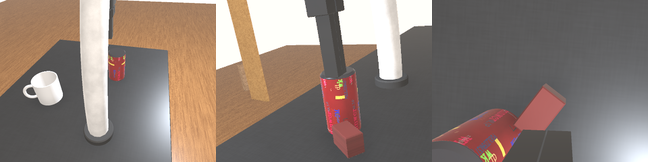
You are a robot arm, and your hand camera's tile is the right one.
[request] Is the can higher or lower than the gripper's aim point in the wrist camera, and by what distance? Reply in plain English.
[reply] Should be 1.2 cm down.
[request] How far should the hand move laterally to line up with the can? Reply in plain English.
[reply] Around 5.6 cm left.
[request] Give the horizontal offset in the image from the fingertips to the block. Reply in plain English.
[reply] That's 1.6 cm left.
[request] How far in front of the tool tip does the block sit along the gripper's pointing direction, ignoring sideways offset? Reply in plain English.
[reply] About 10.2 cm along the axis.
